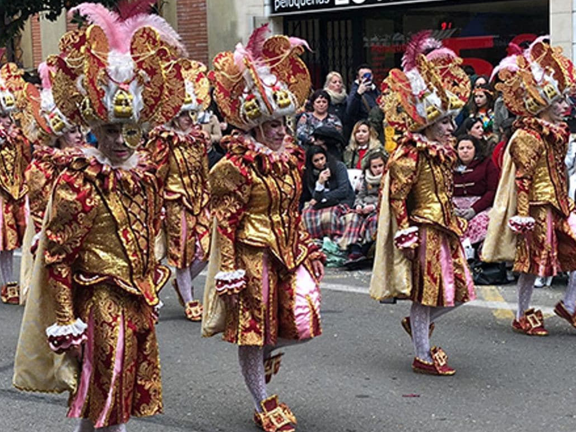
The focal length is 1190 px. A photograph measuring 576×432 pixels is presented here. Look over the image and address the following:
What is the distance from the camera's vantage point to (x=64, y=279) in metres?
4.90

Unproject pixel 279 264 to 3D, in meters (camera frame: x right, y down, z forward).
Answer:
(-0.05, 0.26, 6.27)

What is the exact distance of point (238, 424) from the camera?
663 cm

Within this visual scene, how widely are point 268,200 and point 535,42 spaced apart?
125 inches

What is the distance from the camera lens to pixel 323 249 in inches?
481

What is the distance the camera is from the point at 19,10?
18.1 m

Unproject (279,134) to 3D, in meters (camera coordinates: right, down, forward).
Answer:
(-0.04, -0.43, 6.31)

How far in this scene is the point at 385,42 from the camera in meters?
18.2

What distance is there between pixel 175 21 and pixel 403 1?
487cm

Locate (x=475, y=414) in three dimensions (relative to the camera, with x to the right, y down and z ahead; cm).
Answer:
(105, 112, 679)

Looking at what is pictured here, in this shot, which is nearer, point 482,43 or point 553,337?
point 553,337

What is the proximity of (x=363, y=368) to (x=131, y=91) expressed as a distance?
3523 millimetres

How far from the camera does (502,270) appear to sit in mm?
11043

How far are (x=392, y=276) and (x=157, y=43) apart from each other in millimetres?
3066

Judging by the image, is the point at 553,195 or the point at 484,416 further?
the point at 553,195

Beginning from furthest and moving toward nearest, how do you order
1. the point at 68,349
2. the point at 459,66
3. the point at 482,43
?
the point at 482,43 → the point at 459,66 → the point at 68,349

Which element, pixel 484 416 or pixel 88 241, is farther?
pixel 484 416

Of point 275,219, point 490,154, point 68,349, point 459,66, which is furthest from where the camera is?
point 490,154

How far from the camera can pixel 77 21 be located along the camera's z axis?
22.8 feet

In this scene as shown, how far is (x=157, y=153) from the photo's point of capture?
929cm

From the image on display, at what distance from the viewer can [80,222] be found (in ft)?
16.2

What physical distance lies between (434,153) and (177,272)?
2929mm

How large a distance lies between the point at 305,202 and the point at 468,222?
1972mm
